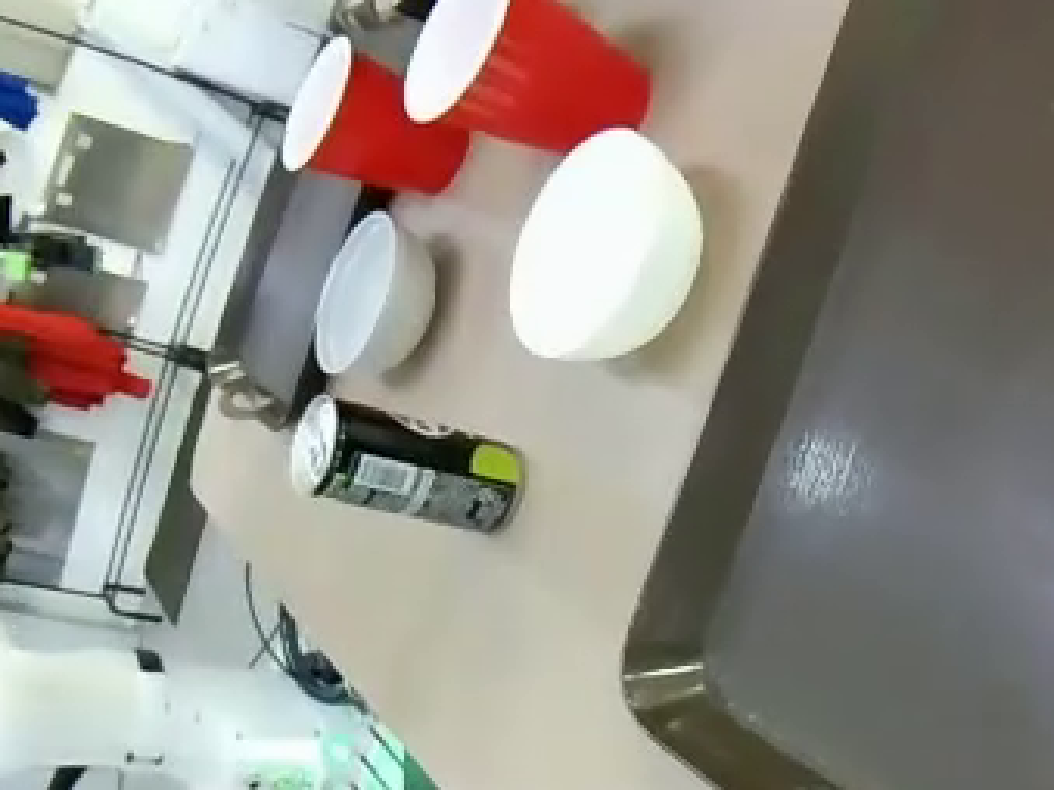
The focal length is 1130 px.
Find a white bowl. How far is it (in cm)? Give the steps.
Pixel: (610, 247)
Opposite edges: (555, 360), (659, 151)
Span in the image = sqrt((659 - 555)^2 + (360 - 151)^2) = 233 px
Real span ≈ 10.5 cm
Depth = focal length * real span / span in the image = 1130 * 10.5 / 233 = 50.9 cm
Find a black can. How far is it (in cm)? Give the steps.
Pixel: (368, 458)
Opposite edges: (298, 439), (517, 498)
Span in the image = sqrt((517 - 298)^2 + (498 - 439)^2) = 227 px
Real span ≈ 12.0 cm
Depth = focal length * real span / span in the image = 1130 * 12.0 / 227 = 59.7 cm
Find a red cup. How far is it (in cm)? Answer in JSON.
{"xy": [505, 63], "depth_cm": 51.7}
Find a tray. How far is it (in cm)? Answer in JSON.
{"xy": [1052, 542], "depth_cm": 34.6}
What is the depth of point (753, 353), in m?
0.446
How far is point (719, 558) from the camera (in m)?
0.459
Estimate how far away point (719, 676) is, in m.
0.455
